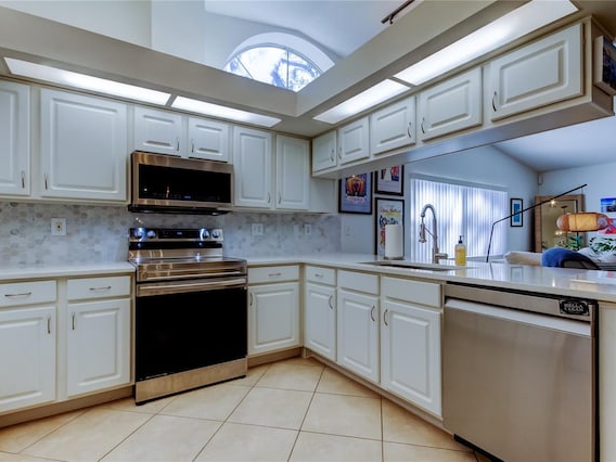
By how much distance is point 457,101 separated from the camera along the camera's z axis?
74.2 inches

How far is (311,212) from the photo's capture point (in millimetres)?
3267

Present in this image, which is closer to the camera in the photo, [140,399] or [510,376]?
[510,376]

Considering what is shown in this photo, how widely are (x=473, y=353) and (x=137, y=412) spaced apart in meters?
1.95

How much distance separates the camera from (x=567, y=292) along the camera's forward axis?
1205 millimetres

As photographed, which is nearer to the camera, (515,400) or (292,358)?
(515,400)

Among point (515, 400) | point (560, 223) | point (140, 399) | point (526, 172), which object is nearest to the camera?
point (515, 400)

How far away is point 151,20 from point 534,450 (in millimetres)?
3400

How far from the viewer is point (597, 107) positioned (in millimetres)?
1456

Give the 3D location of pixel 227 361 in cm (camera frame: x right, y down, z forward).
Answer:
(-59, 96, 241)

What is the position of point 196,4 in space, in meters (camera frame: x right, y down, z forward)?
(-0.89, -1.82, 2.63)

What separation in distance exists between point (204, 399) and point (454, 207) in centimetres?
469

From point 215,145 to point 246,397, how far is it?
1.92 metres

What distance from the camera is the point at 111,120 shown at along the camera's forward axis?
2.29 meters

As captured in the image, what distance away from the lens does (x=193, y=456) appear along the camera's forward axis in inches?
62.5

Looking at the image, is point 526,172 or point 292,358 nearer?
point 292,358

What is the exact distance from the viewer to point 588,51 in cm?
139

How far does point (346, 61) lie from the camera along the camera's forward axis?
2.16 meters

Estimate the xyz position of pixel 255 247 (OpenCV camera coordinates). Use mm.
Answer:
(-510, 162, 3175)

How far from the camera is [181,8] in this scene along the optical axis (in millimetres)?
2555

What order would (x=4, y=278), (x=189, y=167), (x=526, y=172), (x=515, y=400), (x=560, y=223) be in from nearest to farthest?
(x=515, y=400) → (x=4, y=278) → (x=189, y=167) → (x=560, y=223) → (x=526, y=172)

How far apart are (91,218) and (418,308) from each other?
2.37 metres

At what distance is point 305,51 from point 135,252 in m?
2.87
